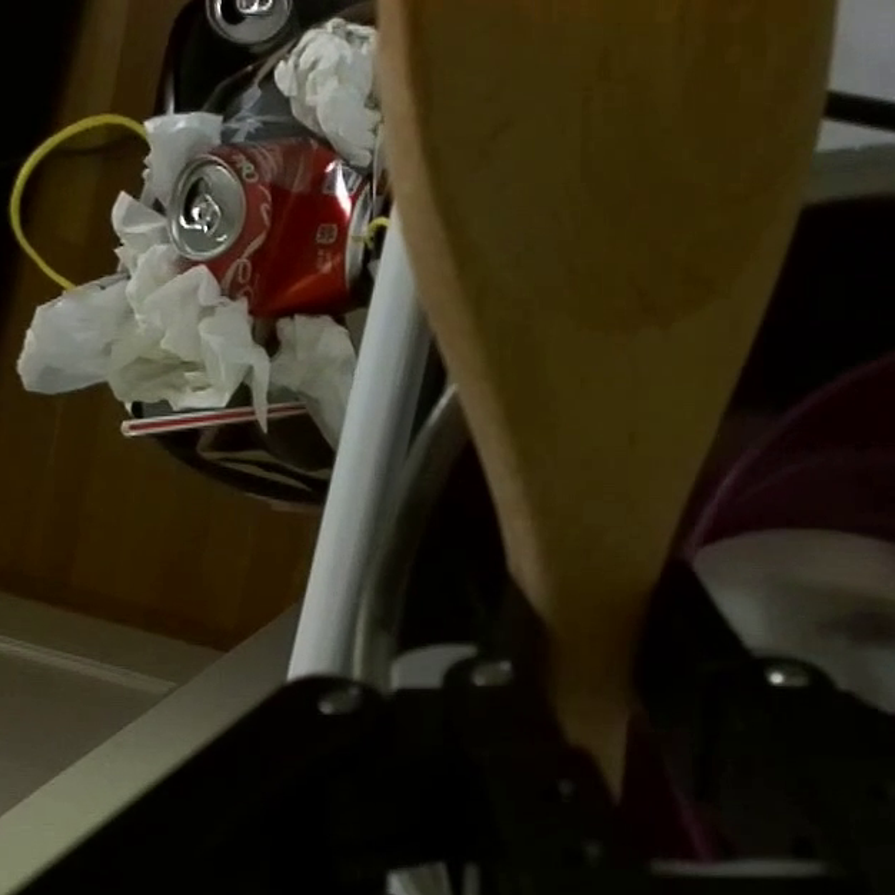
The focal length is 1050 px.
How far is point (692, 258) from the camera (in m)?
0.132
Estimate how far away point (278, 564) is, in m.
1.272
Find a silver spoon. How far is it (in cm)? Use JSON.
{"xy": [852, 602], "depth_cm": 19.7}
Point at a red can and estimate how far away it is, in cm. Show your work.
Position in the image: (296, 220)
Endpoints: (170, 228), (365, 228)
Span in the image = 365 - 170 = 195 px
Real span: about 10.4 cm
Depth = focal length * real span / span in the image = 1050 * 10.4 / 195 = 56.0 cm
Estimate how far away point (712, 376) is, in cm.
14.0
